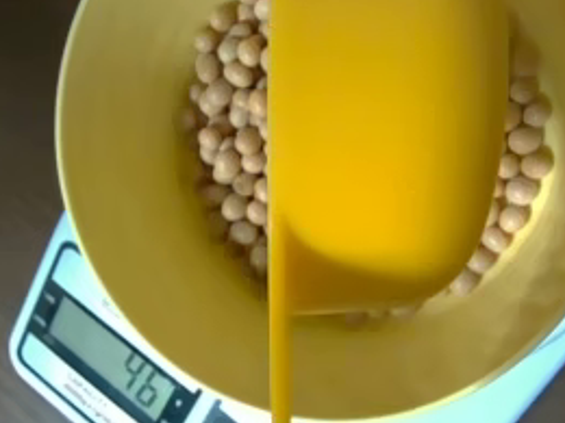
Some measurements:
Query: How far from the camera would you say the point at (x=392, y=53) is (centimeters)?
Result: Depth: 7.8 cm.
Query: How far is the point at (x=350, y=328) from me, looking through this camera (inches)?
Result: 7.0 in from the camera.
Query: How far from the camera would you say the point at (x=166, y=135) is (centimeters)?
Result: It's about 18.1 cm away.
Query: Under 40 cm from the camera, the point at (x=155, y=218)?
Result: yes
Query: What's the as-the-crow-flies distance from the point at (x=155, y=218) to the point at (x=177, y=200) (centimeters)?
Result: Just about 0.9 cm.
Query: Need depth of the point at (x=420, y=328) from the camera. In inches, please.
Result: Estimated at 6.6 in.
